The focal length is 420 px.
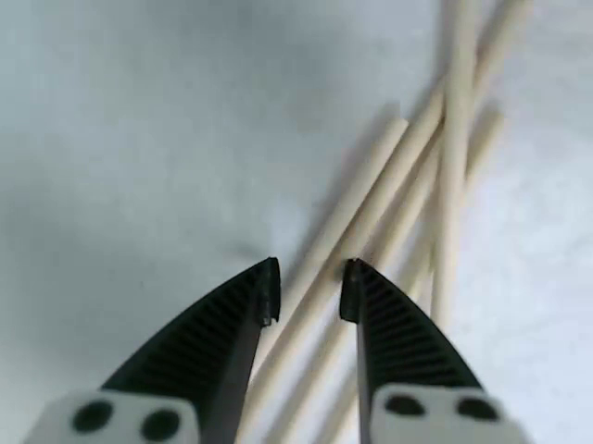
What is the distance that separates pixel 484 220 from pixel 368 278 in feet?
0.14

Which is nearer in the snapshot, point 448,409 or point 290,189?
point 448,409

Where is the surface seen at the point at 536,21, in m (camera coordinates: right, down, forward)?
(0.063, -0.055, 0.115)

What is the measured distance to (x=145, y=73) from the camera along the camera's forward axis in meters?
0.12

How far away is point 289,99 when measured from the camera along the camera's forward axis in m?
0.12

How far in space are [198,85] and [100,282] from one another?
0.07 meters

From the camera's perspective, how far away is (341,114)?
125 mm

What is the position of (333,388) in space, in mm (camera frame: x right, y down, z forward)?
(11, 62, 157)

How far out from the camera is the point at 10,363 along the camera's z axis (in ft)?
0.50

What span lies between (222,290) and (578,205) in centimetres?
11.2

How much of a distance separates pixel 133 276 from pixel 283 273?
0.165ft

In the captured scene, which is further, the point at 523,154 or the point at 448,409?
the point at 523,154

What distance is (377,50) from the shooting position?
0.12 m

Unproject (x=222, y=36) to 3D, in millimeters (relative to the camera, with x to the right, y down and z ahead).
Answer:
(-23, -52, 118)

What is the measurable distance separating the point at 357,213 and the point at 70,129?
0.301 feet

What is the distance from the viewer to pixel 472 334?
0.15 m

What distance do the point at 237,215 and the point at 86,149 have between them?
0.05 metres

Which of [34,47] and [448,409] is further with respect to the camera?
[34,47]

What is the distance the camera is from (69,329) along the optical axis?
147mm

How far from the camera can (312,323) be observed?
148 mm

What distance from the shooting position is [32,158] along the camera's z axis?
129 mm
